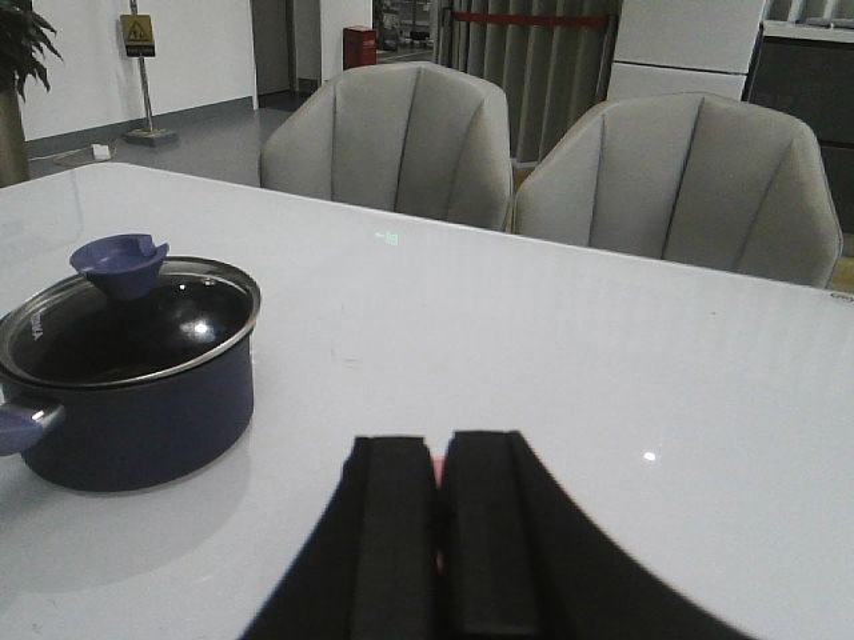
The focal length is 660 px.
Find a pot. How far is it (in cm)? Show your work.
Location: (126, 366)
Endpoints: (130, 235), (130, 488)
Apparent size = 488 − 235 = 253 px
Physical size ≈ 17.1 cm
Distance from the camera = focal length × physical size / apparent size = 660 × 17.1 / 253 = 44.6 cm
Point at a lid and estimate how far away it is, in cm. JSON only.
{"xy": [75, 336], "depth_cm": 46.0}
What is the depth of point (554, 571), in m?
0.07
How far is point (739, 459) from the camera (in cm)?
50.1
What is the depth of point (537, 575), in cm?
7.3
